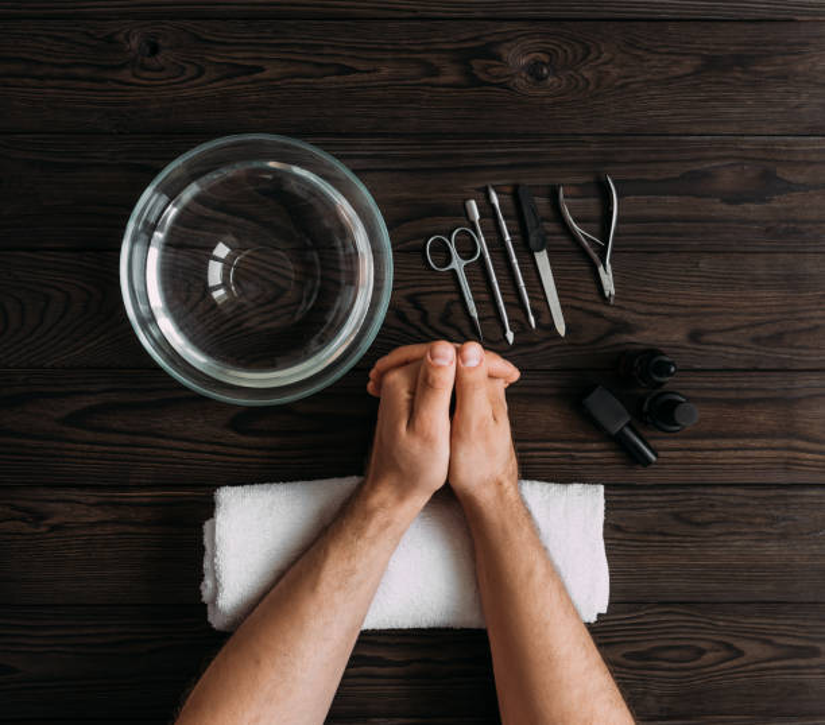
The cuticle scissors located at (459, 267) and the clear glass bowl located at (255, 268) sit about 16.6 cm from each other.
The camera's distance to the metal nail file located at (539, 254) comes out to 76.4 cm.
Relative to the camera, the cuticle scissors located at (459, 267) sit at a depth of 76.5 cm.
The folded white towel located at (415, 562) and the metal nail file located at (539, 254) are 26.8 cm apart.
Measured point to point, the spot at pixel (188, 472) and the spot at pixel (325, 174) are 26.9 cm apart.
